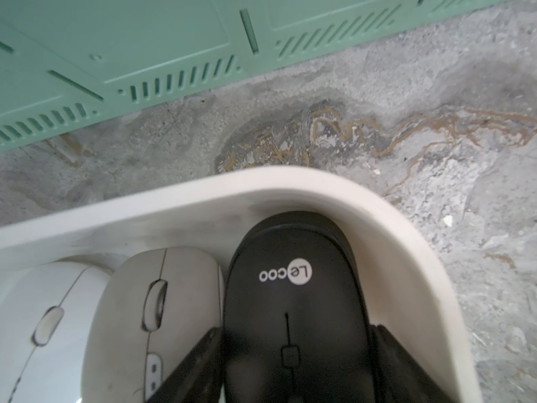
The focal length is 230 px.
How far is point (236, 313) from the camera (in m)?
0.09
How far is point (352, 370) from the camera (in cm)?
7.5
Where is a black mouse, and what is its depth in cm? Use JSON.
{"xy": [299, 341], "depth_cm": 7.8}
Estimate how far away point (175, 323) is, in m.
0.09
